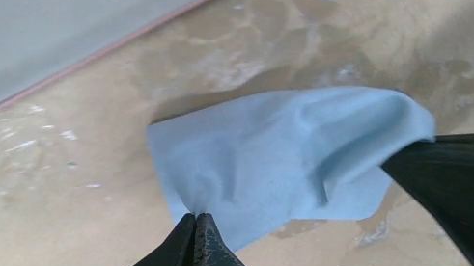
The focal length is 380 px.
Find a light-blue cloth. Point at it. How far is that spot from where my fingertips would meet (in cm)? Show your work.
Where the fingertips would meet: at (197, 222), depth: about 14.8 cm
Light-blue cloth: at (265, 160), depth: about 17.5 cm
Ahead = object depth - fingertip depth = 17.5 - 14.8 = 2.7 cm
Right of the fingertips: about 3.0 cm
Down from the fingertips: about -2.4 cm
Straight-line distance = sqrt(ahead^2 + right^2 + down^2) = sqrt(2.7^2 + 3.0^2 + (-2.4)^2) = 4.7 cm
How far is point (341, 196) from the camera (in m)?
0.192
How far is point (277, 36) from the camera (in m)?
0.154
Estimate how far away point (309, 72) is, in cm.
16.4
